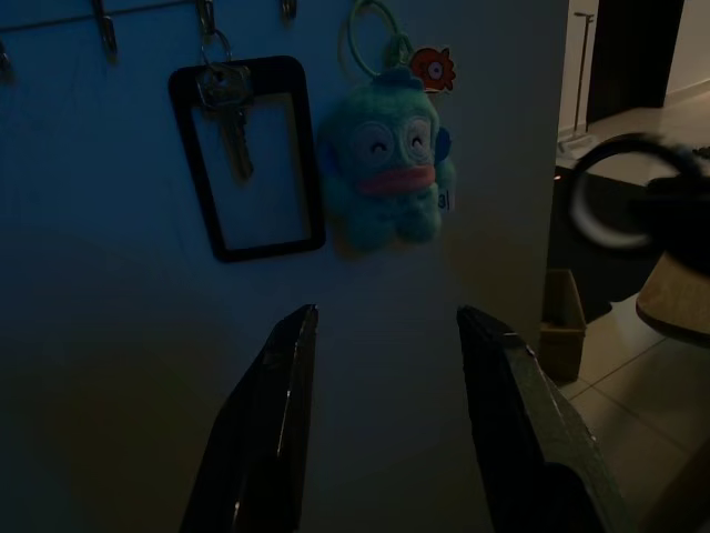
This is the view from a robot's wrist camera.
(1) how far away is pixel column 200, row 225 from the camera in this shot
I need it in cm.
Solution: The camera is 24.9 centimetres from pixel column 200, row 225.
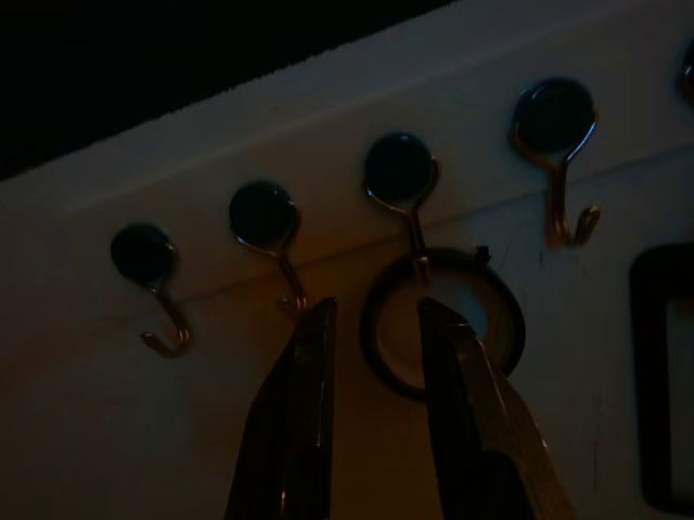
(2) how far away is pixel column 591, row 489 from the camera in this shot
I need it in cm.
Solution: The camera is 15.0 centimetres from pixel column 591, row 489.
